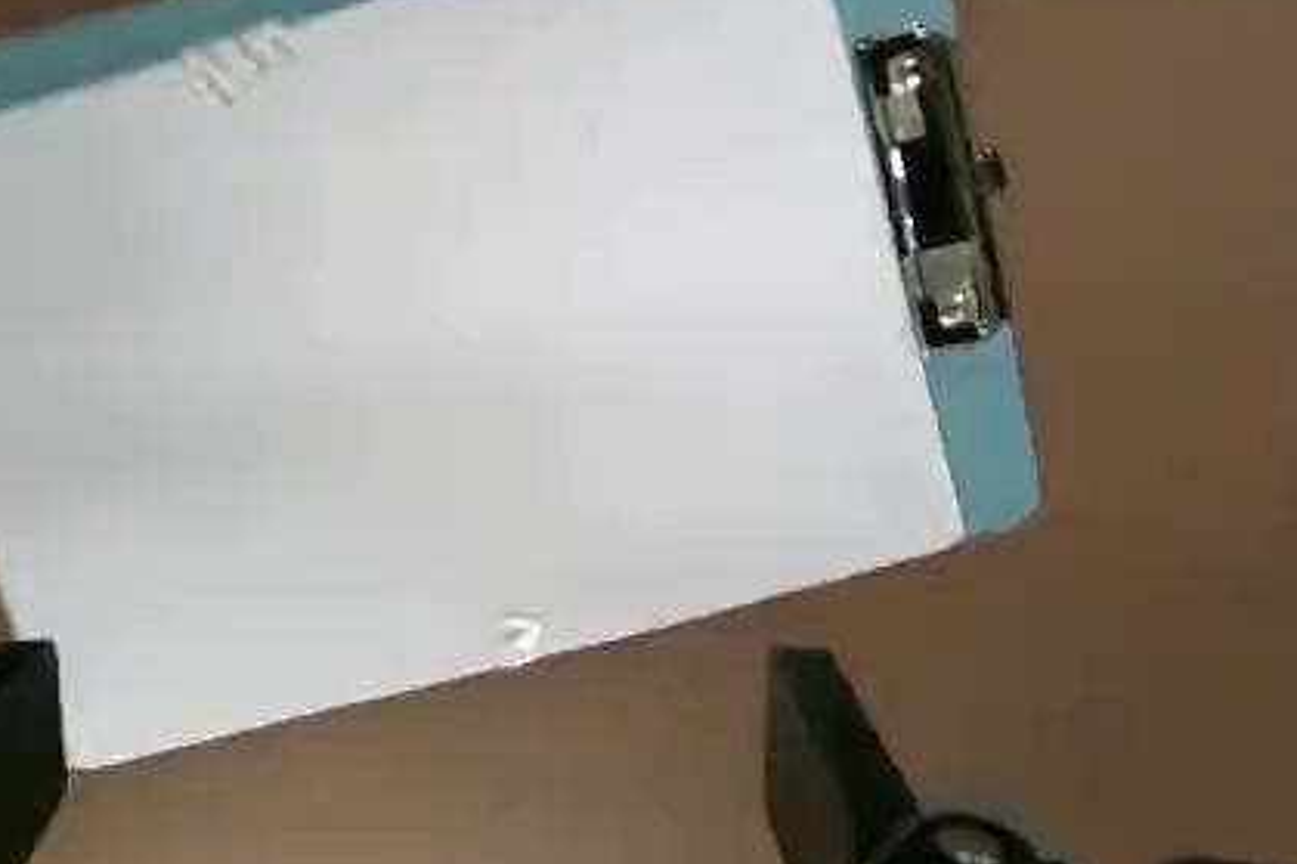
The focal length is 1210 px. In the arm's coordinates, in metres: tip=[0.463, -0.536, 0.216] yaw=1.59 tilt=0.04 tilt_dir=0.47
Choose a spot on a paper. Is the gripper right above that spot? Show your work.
Paper: at (441, 332)
Going straight down, the gripper lands at: (457, 325)
Offset right in the image ≈ -0.006 m
Offset up in the image ≈ -0.002 m
Image right, in the arm's axes = (cos(yaw), sin(yaw)) = (cos(1.59), sin(1.59)) = (-0.019, 1.000)
Image up, in the arm's axes = (-sin(yaw), cos(yaw)) = (-1.000, -0.019)
Move = offset right × image right + offset up × image up = -0.006 × (-0.019, 1.000) + (-0.002) × (-1.000, -0.019) = (0.002, -0.006) m
Target = tip + move = (0.463, -0.536) + (0.002, -0.006) = (0.465, -0.542) m
Length of the move = √(0.002² + (-0.006)²) = 0.006 m
Lined up (within 0.02 m)? 0.006 < 0.02, so yes
